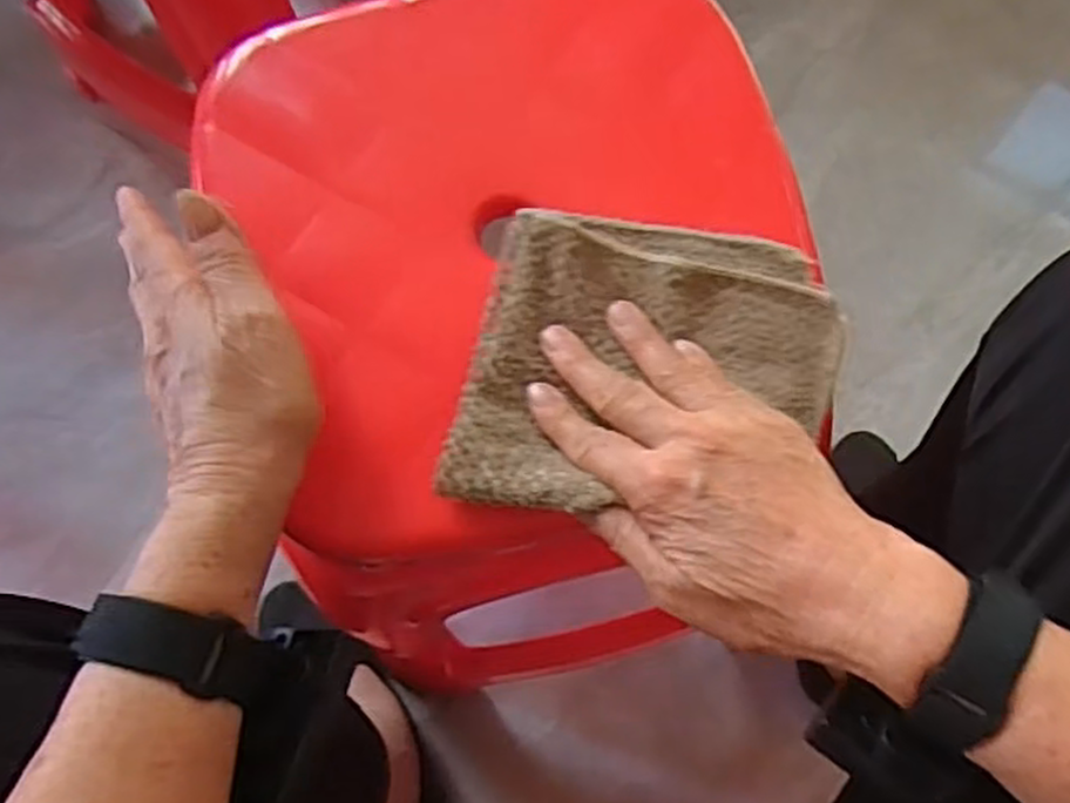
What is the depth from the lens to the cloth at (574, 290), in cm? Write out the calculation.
Edge pixels: (468, 368), (840, 365)
Physical span across the line of sight: about 16.3 cm
Span in pixels = sqrt((840 - 468)^2 + (368 - 365)^2) = 372 px
Focal length: about 920 px
Depth = focal length * physical span / span in pixels = 920 * 16.3 / 372 = 40.3 cm
